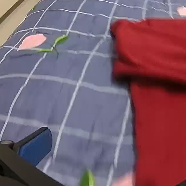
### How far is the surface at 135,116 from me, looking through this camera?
24.7 centimeters

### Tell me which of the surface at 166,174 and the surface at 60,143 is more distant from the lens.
The surface at 60,143

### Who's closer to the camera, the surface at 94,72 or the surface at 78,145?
The surface at 78,145

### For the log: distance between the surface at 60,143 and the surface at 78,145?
1.9 centimeters

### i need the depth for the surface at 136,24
35.4 centimeters

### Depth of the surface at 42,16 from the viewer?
40.9 centimeters

